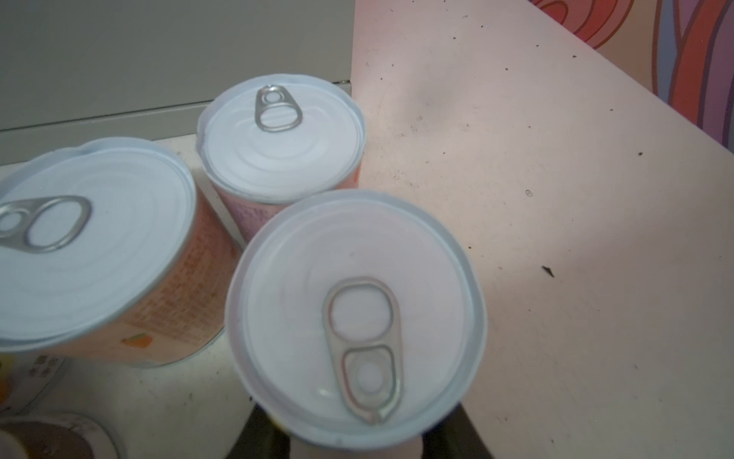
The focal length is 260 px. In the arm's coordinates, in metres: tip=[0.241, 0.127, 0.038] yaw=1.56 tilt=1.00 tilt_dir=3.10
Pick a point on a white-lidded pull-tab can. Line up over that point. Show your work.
White-lidded pull-tab can: pixel (304, 319)
Going straight down, the gripper lands at: (348, 376)
Gap right in the image: about -0.012 m
Gap up in the image: about 0.011 m
Image right, in the arm's axes = (cos(yaw), sin(yaw)) = (cos(1.56), sin(1.56)) = (0.011, 1.000)
Image up, in the arm's axes = (-sin(yaw), cos(yaw)) = (-1.000, 0.011)
Move = gap right * image right + gap up * image up = -0.012 * (0.011, 1.000) + 0.011 * (-1.000, 0.011) = (-0.011, -0.012) m
New position = tip + move = (0.241, 0.127) + (-0.011, -0.012) = (0.230, 0.115) m
Distance to move = sqrt((-0.011)^2 + (-0.012)^2) = 0.016 m
Lined up to begin with (within 0.02 m)? 0.016 < 0.02, so yes
